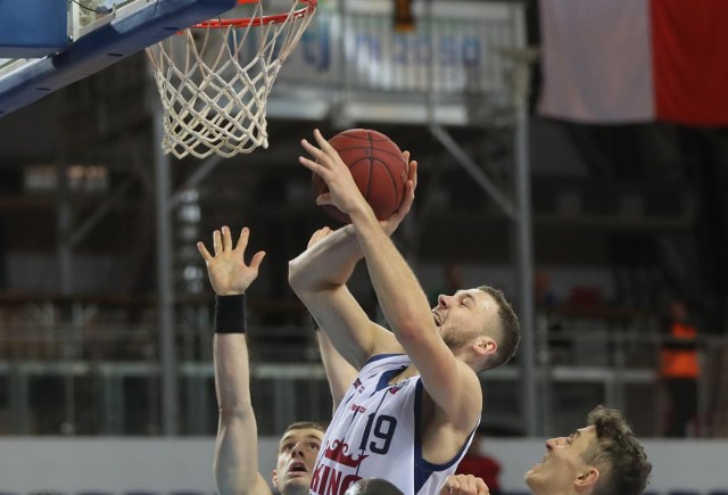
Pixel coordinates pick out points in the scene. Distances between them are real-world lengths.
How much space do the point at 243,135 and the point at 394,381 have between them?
1.35m

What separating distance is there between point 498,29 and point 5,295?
5.53m

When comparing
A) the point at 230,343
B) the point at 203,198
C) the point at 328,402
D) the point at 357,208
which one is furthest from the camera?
the point at 203,198

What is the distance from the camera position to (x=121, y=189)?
30.6 m

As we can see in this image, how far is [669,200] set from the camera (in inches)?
1419

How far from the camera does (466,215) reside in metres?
35.1

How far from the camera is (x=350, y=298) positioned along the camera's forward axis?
9.01m

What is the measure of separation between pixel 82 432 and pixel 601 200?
13513 mm

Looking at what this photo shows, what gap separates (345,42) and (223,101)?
3806mm

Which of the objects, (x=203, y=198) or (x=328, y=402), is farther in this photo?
(x=203, y=198)

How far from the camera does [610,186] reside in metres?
35.9

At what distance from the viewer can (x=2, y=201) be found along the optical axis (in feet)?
109

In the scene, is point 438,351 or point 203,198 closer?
point 438,351

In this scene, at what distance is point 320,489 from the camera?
8.32 m

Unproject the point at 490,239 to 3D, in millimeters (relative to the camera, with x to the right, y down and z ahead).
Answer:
(1773, -111, 36571)

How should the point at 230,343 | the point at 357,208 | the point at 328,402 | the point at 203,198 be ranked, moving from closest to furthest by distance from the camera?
the point at 357,208 < the point at 230,343 < the point at 328,402 < the point at 203,198

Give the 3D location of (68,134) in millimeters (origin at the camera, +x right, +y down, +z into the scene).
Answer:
(-3335, -1272, 29560)

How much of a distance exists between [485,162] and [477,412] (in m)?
21.0

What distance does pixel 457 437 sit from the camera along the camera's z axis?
26.6 ft

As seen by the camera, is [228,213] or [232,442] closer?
[232,442]

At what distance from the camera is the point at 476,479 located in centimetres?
768

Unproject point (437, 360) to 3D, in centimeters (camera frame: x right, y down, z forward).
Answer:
(22, 33, 774)

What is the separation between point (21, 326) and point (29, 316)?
0.90 meters
